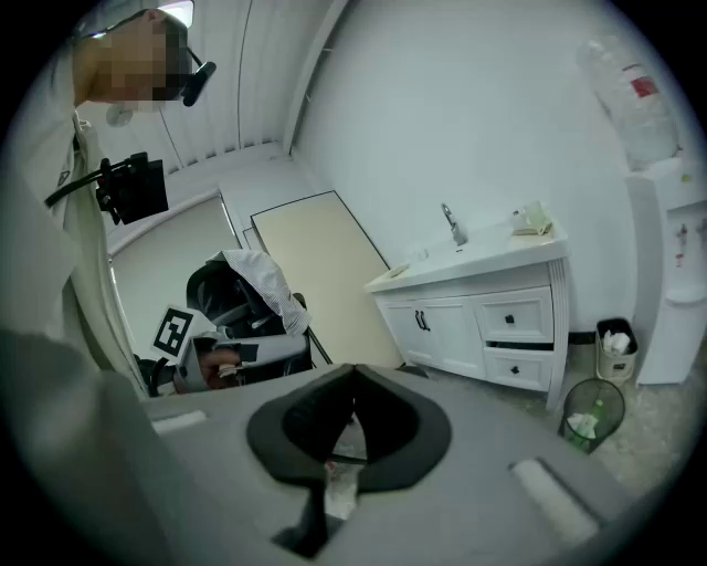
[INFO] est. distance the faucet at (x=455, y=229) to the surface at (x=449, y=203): 0.176 m
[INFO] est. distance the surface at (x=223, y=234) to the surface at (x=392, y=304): 1.888 m
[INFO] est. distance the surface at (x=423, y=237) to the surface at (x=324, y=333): 0.998 m
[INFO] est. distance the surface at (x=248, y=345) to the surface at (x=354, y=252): 1.376 m
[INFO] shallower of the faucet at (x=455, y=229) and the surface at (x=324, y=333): the faucet at (x=455, y=229)
